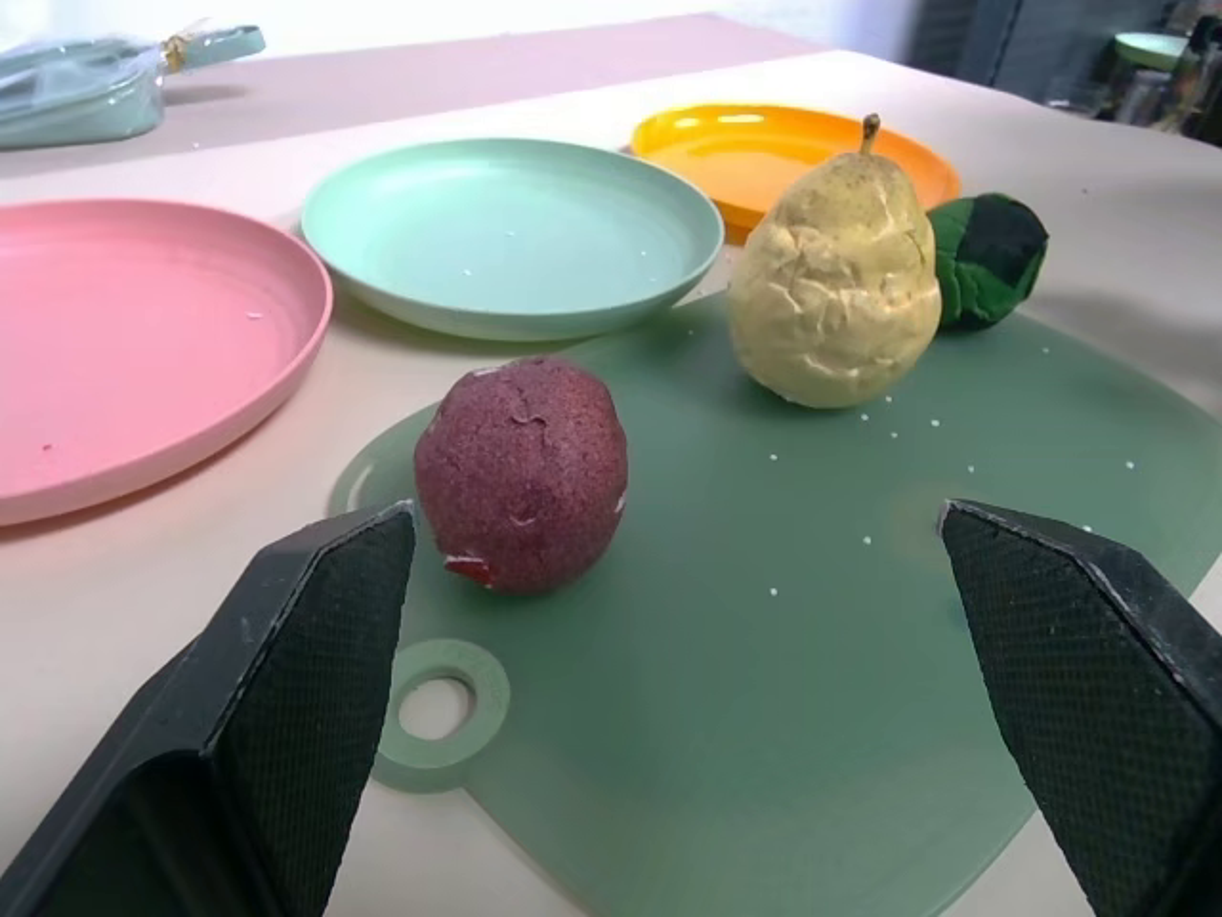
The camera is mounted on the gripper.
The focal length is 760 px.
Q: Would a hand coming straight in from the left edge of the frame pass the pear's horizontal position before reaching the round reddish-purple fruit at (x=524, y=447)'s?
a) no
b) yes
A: a) no
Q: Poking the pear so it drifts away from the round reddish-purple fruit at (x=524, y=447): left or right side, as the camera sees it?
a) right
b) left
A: b) left
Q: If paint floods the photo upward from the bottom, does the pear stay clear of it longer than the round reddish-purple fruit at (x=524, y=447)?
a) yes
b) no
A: a) yes
